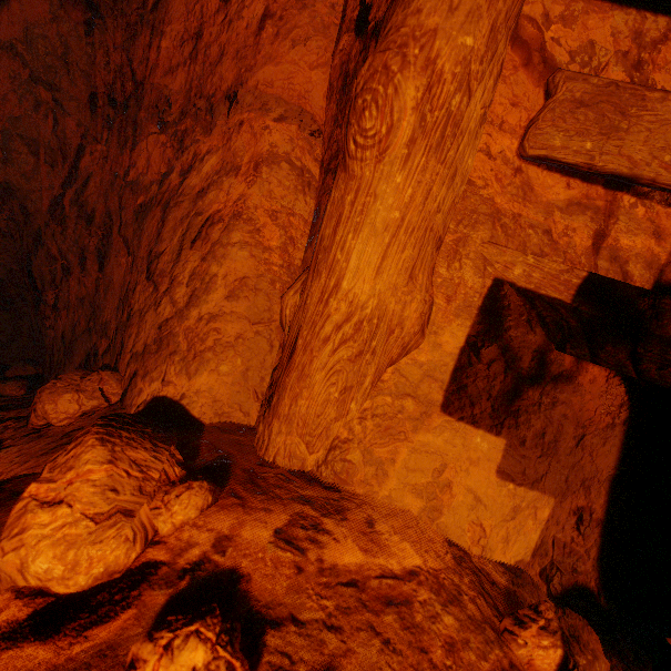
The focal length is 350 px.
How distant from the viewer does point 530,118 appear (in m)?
1.14

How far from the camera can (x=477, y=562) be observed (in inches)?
39.3

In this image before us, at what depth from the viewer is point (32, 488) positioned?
0.69m

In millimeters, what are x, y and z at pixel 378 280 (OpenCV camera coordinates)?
(113, -146, 930)

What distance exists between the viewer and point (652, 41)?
1.11 m

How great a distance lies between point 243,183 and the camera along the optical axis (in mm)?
1441

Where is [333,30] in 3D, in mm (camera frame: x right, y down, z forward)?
(-10, -1258, 1447)

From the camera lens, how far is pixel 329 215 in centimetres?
97

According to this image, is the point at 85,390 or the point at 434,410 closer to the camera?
the point at 434,410

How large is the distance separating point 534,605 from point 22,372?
3.34m

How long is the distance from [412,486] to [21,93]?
10.9 feet

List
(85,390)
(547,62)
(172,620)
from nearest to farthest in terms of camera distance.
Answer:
(172,620), (547,62), (85,390)

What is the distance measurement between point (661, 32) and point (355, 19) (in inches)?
39.7

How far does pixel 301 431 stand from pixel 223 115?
144 cm

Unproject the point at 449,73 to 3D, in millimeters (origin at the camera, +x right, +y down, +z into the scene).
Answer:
(260, -598, 807)

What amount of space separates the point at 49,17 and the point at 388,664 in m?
3.32

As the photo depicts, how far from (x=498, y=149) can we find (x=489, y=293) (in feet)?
1.56

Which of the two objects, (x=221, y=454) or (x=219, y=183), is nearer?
(x=221, y=454)

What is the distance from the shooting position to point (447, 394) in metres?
1.05

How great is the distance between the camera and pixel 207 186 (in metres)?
1.57

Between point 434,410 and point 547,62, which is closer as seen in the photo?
point 434,410

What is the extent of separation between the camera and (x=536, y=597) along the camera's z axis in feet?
3.55

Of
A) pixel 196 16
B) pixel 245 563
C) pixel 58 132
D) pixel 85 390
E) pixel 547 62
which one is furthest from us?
pixel 58 132
